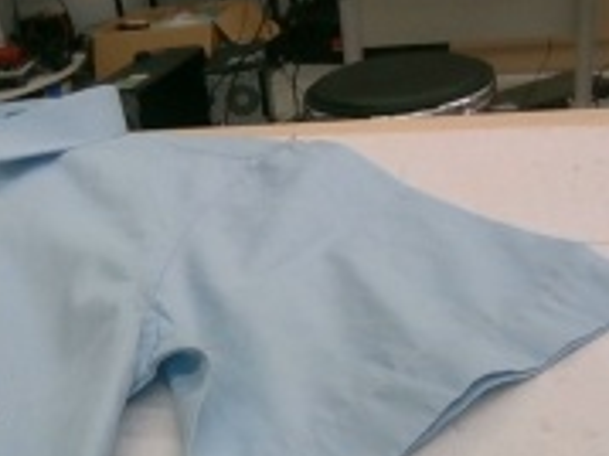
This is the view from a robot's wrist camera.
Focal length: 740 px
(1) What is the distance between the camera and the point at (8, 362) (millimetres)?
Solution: 268
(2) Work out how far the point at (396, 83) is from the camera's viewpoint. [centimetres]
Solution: 125.3
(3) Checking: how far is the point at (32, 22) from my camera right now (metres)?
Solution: 3.213
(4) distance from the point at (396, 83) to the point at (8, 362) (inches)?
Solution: 41.7
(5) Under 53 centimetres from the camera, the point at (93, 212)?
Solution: Yes.
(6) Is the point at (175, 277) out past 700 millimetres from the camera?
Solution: No.
